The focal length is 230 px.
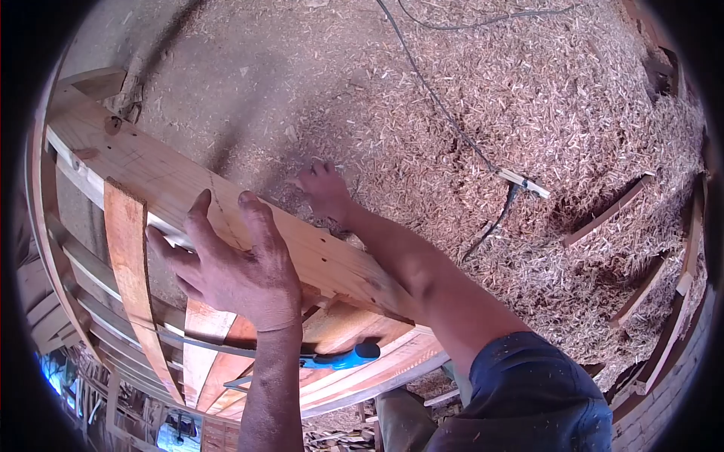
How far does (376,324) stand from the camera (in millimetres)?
307

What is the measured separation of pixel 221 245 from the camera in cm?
16.8

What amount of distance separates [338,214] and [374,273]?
0.153 metres

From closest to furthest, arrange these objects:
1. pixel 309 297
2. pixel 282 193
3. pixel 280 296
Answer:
1. pixel 280 296
2. pixel 309 297
3. pixel 282 193

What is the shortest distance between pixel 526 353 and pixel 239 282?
0.838 ft

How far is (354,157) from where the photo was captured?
1.895 ft

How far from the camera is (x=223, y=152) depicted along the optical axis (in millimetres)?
484

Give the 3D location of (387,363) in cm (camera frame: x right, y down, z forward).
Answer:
(4.7, 33.3, 51.7)

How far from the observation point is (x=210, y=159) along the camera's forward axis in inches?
18.93

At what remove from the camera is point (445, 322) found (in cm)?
23.7

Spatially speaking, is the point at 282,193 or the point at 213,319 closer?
the point at 213,319

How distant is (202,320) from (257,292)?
0.176 metres

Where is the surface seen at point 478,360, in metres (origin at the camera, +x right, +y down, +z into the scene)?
(0.108, 0.127, 0.185)

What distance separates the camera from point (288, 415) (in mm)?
169

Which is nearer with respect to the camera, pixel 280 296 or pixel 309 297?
pixel 280 296

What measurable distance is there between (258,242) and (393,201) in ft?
1.595

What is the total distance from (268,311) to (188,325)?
21.6 centimetres

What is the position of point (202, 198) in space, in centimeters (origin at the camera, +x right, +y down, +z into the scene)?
(-16.4, -3.3, 18.4)

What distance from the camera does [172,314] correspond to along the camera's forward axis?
34.2 cm

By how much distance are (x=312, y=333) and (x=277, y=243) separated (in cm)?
17.6

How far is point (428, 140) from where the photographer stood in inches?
20.95

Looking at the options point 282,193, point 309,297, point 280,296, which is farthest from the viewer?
point 282,193

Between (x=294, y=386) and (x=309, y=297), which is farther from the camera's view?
(x=309, y=297)
